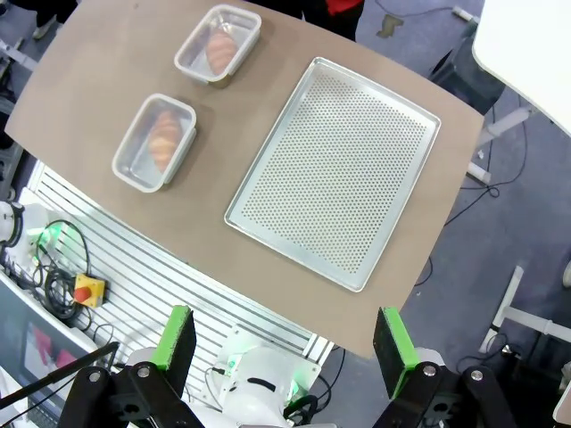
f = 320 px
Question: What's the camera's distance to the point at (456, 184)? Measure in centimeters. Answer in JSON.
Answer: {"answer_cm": 62.0}

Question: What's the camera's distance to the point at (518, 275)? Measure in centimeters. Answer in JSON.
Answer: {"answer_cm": 139.8}

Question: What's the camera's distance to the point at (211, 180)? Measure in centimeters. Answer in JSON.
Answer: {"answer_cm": 64.6}

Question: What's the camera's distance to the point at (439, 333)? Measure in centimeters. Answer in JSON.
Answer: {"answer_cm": 142.3}

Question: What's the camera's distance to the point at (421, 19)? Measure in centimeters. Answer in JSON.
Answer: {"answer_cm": 154.6}

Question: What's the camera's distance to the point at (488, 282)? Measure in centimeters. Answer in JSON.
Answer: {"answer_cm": 142.6}

